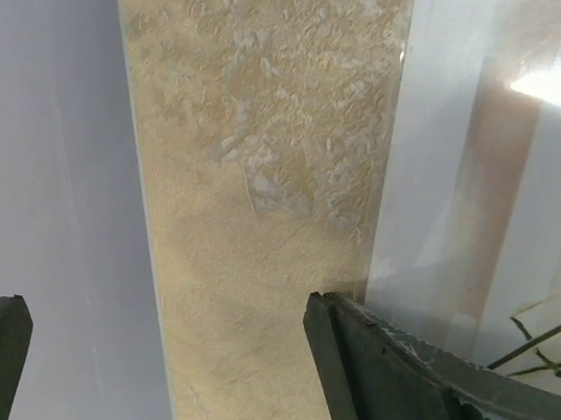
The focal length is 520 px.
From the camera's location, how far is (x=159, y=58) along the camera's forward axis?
16.8 cm

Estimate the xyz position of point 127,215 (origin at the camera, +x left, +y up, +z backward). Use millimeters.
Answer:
(61, -2, -201)

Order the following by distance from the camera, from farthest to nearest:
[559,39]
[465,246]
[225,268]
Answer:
[225,268] > [465,246] > [559,39]

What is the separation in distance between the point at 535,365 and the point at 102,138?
6.27 inches

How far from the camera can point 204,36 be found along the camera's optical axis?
156mm

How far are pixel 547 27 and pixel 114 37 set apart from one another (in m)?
0.133

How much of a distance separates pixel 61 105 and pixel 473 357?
173mm

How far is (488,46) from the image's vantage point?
116 millimetres

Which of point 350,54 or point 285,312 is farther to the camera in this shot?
point 285,312

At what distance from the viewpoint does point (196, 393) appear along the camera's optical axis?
0.662ft

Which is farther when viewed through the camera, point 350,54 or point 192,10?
point 192,10

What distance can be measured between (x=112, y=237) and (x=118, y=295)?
0.097 feet

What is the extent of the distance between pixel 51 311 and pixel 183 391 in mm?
67

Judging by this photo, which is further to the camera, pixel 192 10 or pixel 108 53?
pixel 108 53

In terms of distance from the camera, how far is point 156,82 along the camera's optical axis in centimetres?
17.2

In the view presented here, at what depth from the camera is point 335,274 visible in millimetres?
152

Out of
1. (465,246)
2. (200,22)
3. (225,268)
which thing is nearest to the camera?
(465,246)

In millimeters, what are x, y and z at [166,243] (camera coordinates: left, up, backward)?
(43, -12, -189)

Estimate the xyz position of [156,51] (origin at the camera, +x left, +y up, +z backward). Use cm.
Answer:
(4.1, 5.3, -16.8)

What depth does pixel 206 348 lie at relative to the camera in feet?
0.629

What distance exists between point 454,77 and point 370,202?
0.119 ft

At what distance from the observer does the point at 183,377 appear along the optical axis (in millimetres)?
204

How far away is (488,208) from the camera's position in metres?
0.125
